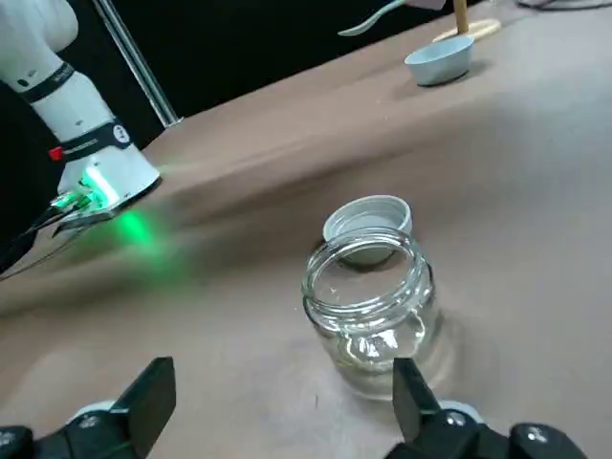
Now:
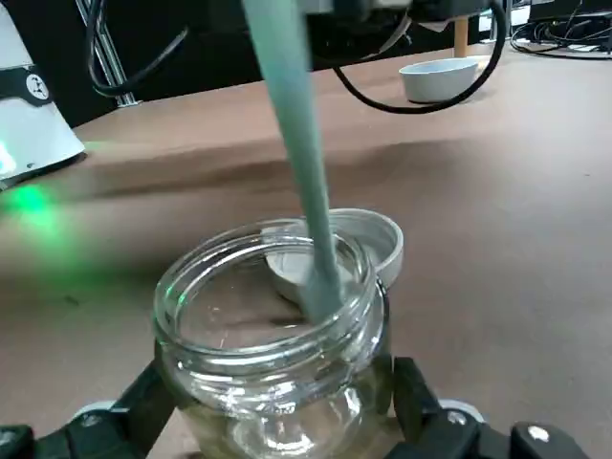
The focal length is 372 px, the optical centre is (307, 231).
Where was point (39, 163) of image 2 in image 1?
[132, 192]
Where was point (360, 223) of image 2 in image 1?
[379, 203]
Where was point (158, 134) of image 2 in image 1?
[211, 150]
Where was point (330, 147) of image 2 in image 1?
[353, 142]
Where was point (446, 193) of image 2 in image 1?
[442, 172]
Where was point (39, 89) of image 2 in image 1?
[122, 135]
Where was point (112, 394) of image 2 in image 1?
[250, 327]
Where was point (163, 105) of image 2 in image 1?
[205, 119]
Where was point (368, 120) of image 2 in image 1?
[383, 112]
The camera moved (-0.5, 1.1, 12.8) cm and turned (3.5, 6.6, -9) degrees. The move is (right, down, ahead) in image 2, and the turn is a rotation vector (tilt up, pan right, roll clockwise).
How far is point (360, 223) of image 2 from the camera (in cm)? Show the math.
Match in image 1: (379, 203)
Lens distortion: small
With the camera's turn undone = (379, 203) rotated by (-3.5, -6.6, 9) degrees = (337, 234)
Parallax in x = 337 - 360 = -23 px
Pixels from centre = 337 - 307 = 30 px
Depth = (focal length · move right - pixels from centre · move ahead) / parallax = (372 · (-0.5) - 30 · 12.8) / (-23) = (-186 - 384) / (-23) = -570 / (-23) = 24.8 cm
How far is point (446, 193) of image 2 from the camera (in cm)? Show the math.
Match in image 1: (442, 172)
Lens distortion: small
With the camera's turn undone = (442, 172) rotated by (-3.5, -6.6, 9) degrees = (400, 214)
Parallax in x = 400 - 446 = -46 px
Pixels from centre = 400 - 307 = 93 px
Depth = (focal length · move right - pixels from centre · move ahead) / parallax = (372 · (-0.5) - 93 · 12.8) / (-46) = (-186 - 1190.4) / (-46) = -1376.4 / (-46) = 29.9 cm
